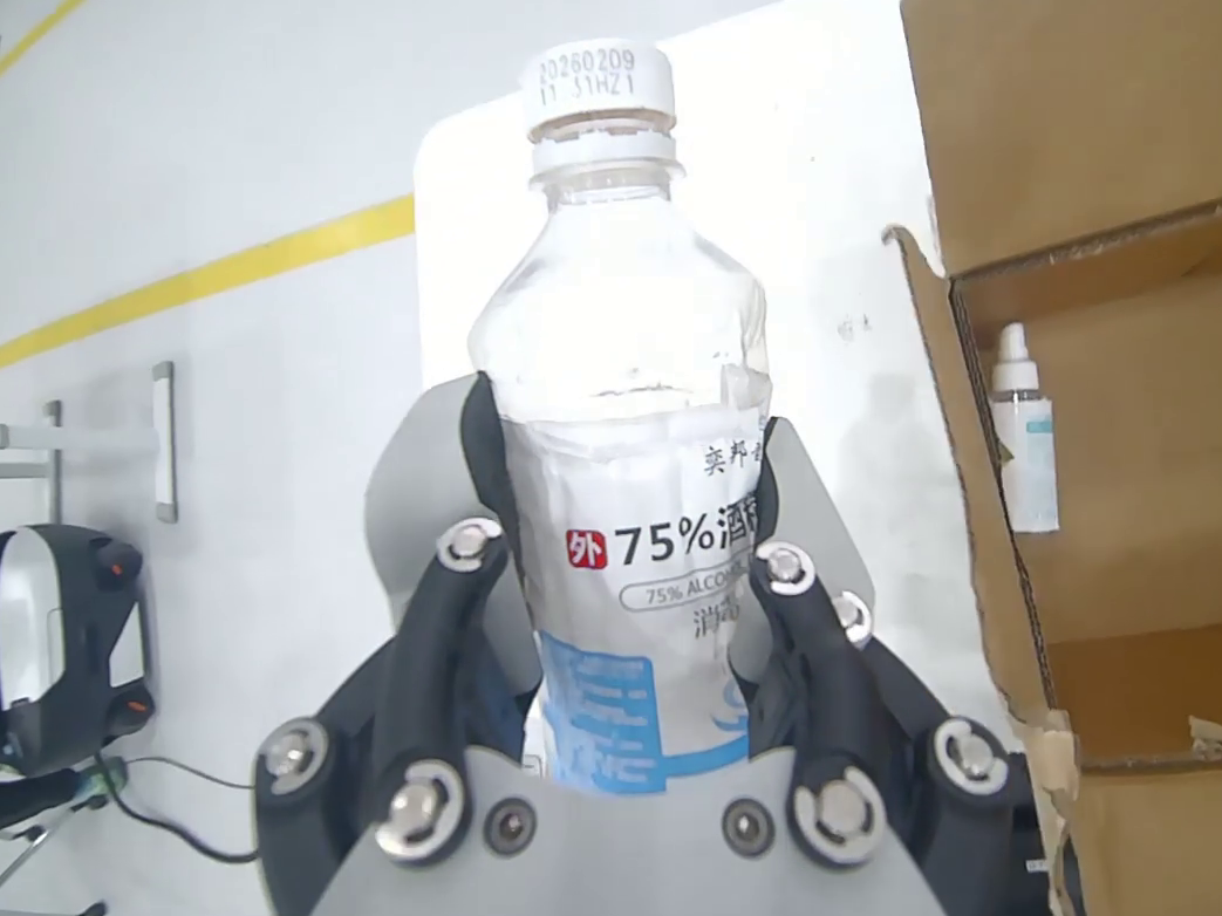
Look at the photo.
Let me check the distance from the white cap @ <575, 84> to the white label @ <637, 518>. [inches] 3.2 inches
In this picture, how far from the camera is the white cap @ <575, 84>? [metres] 0.104 metres
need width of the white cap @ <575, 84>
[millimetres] 29 millimetres
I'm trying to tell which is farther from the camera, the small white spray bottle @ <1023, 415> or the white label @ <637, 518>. the small white spray bottle
